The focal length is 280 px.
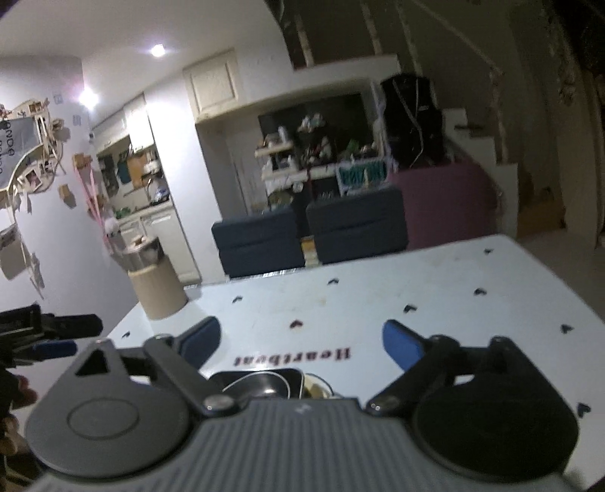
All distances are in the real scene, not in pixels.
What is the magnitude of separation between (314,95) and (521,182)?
2.04 m

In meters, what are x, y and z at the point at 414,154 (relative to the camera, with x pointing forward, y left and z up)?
(1.749, -0.761, 0.716)

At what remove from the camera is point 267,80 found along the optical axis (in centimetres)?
170.7

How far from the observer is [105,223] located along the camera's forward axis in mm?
1092

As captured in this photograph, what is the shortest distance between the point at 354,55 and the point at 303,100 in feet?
1.99

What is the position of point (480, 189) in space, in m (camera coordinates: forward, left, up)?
(1.709, -1.272, 0.493)

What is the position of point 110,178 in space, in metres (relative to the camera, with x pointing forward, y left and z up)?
(2.671, 2.307, 0.945)

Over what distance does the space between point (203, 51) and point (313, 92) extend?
2.893 ft

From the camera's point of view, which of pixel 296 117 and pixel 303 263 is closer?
pixel 303 263

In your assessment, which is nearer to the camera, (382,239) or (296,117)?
(382,239)

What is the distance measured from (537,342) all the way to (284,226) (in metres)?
0.91

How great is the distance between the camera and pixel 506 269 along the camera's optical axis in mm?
507

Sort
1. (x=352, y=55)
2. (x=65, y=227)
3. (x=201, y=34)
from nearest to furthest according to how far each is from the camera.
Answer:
(x=65, y=227)
(x=201, y=34)
(x=352, y=55)

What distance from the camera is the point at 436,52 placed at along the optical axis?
1.46m

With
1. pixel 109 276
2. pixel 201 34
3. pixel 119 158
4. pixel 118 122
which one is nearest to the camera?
pixel 109 276

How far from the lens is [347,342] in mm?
470

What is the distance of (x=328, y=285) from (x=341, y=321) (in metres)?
0.14

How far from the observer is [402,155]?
1.77 m

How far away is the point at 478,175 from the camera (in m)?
1.67

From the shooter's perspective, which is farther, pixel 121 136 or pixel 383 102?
pixel 121 136

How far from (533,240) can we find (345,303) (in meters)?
2.26

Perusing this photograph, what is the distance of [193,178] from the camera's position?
2128 millimetres

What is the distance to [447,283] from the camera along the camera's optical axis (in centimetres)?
53.4
